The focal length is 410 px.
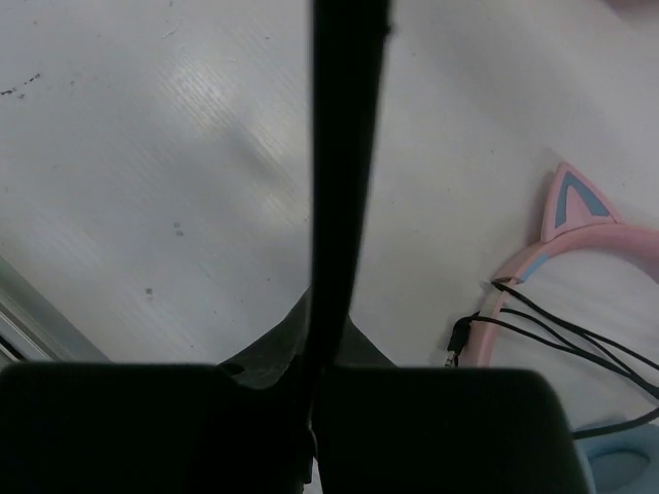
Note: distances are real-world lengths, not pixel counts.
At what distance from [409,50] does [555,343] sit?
209mm

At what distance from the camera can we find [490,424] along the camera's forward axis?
0.100ft

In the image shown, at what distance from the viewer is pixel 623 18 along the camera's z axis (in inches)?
10.37

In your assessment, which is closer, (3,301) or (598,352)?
(3,301)

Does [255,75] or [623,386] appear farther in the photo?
[623,386]

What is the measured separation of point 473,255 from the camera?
256 millimetres

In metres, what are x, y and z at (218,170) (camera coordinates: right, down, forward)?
(-0.071, -0.044, 0.240)

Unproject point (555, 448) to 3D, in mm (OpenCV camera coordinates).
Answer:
(16, 15, 30)

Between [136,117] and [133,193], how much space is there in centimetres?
4.5

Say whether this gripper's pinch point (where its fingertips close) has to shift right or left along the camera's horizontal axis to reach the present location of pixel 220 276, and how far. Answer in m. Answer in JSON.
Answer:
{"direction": "left", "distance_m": 0.064}

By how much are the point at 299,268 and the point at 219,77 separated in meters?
0.12

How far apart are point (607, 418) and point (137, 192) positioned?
33.0 cm

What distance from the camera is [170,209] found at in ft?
0.78

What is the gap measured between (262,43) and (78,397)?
9.79 inches

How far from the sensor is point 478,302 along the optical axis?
0.842 feet

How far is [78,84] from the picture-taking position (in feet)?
0.76

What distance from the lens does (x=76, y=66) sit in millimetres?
231

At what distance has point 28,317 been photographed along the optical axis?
0.23 m

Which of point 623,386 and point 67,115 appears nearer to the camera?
point 67,115

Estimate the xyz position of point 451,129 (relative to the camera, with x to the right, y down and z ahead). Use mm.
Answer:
(71, -72, 253)

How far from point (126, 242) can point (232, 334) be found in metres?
0.08

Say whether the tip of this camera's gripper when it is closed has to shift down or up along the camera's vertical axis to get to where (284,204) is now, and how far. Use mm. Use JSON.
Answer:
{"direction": "up", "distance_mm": 43}

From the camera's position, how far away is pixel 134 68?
0.23 m

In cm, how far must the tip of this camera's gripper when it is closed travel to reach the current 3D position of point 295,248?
9.9

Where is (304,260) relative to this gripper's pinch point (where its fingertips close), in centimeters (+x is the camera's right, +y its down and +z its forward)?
(-1.5, -0.9, 9.6)
